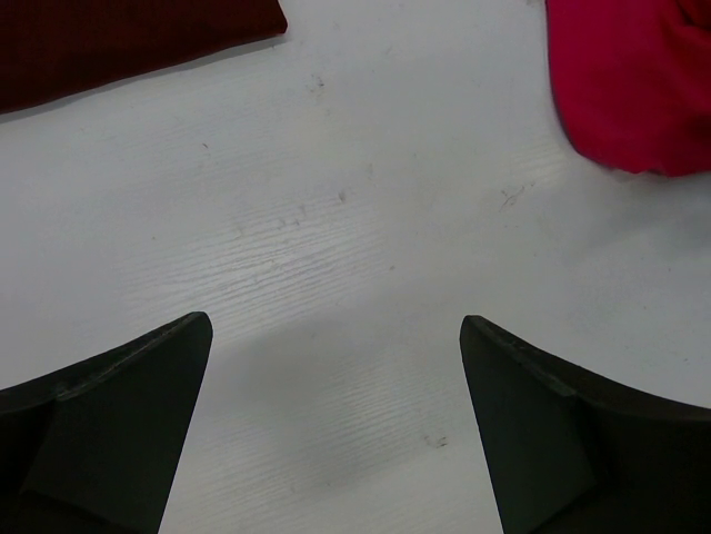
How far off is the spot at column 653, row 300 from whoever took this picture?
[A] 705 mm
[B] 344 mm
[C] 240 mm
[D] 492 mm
[B]
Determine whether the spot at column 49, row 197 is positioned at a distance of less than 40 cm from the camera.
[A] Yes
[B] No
[A]
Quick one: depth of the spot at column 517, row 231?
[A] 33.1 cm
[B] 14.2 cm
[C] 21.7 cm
[A]
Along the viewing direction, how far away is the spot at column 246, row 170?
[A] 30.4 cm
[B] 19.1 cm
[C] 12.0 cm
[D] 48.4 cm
[A]
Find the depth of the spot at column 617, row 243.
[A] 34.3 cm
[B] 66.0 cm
[A]
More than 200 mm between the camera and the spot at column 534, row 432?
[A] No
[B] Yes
[A]
